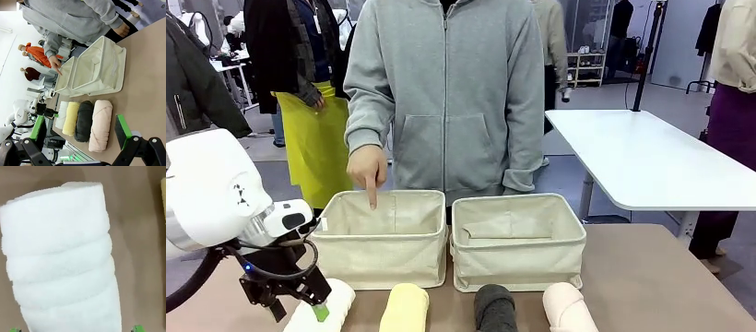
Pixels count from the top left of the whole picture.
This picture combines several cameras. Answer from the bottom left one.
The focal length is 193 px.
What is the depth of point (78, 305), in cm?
13.8
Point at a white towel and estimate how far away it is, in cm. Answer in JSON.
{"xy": [64, 281], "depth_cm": 13.1}
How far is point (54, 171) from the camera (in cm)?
16.8
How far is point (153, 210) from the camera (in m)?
0.204
